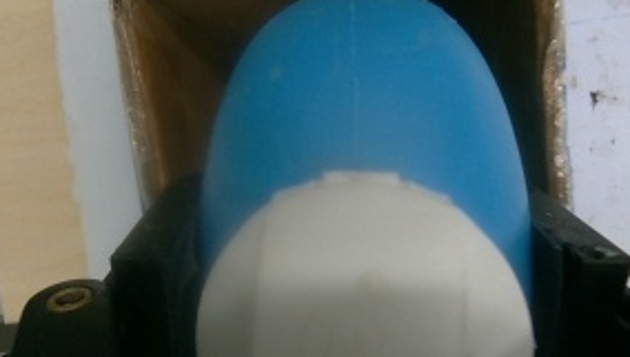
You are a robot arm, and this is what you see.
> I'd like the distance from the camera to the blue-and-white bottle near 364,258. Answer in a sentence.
That's 62mm.
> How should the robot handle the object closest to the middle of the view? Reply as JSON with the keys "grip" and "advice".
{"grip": "gentle but firm, from both sides", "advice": "The surface looks smooth and curved, so hold it evenly and move slowly to keep it from slipping."}
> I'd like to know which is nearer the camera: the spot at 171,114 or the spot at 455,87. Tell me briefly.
Should be the spot at 455,87.
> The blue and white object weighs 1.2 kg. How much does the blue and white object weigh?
1.2 kg
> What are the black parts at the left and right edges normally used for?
Gripping and holding objects
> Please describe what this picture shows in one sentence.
A smooth, rounded blue and white object is seen close up between black gripper parts, with an open brown box behind it.
